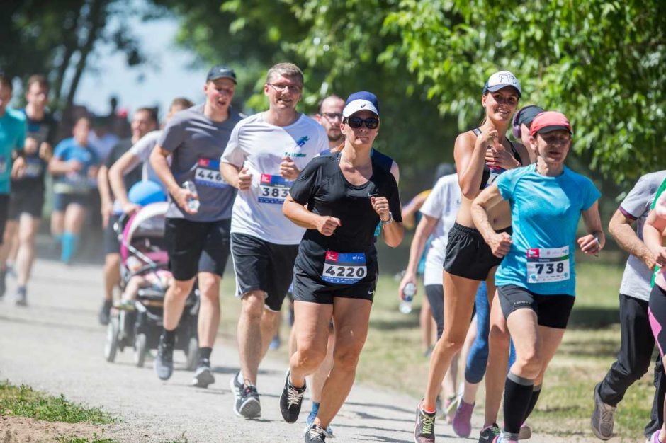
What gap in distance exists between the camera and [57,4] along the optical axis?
2491 inches

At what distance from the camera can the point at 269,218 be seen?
680 inches

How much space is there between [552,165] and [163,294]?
340 inches

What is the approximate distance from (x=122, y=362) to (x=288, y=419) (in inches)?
299

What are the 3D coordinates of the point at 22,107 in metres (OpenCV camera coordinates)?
(-9.75, -3.59, 75.37)

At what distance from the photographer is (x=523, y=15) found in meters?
21.8

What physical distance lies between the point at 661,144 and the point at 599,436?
20.5 feet

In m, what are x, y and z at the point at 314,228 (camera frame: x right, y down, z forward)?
(-0.11, 0.04, 14.16)

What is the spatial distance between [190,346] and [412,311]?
16240 millimetres

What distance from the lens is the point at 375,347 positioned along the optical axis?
28937 millimetres

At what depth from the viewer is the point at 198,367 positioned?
19422 millimetres

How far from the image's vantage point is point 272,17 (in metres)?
35.2

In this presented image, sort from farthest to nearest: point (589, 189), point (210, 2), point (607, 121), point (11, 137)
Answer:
point (210, 2) → point (11, 137) → point (607, 121) → point (589, 189)

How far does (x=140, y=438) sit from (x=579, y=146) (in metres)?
8.80

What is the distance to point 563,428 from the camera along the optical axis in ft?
60.4

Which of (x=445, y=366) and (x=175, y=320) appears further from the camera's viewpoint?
(x=175, y=320)

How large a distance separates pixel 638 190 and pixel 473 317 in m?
5.23

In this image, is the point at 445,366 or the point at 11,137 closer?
the point at 445,366

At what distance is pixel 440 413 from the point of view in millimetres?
19875

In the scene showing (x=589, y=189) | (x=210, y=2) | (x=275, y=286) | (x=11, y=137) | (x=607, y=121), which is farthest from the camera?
(x=210, y=2)

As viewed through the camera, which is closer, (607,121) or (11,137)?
(607,121)

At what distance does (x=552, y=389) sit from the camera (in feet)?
74.6

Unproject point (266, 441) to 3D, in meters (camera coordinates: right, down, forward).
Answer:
(-0.40, 1.34, 14.66)
